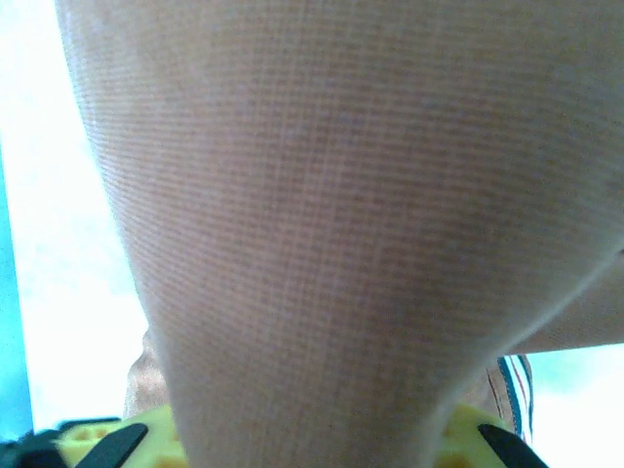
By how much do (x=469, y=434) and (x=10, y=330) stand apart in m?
0.744

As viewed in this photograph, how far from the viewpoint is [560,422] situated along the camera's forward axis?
0.686 ft

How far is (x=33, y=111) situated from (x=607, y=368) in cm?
60.5

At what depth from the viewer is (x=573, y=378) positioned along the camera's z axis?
20.3cm

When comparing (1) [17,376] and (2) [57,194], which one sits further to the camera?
(1) [17,376]

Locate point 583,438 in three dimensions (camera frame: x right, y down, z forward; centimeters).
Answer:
(14.6, 10.8, 20.4)

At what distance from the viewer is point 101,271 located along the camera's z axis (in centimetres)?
43.3

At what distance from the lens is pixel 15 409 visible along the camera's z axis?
0.615m

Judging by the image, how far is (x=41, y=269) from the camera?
20.18 inches

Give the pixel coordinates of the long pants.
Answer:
[322, 224]

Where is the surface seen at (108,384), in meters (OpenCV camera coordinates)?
(-0.246, 0.177, 0.459)

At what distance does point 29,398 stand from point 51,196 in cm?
34.6

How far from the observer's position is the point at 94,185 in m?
0.418

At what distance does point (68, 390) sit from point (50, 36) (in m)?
0.445

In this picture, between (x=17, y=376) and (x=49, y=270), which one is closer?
(x=49, y=270)

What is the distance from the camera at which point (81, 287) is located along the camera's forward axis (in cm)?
46.1

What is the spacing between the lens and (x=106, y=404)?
0.468 m

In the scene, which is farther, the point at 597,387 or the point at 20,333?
the point at 20,333
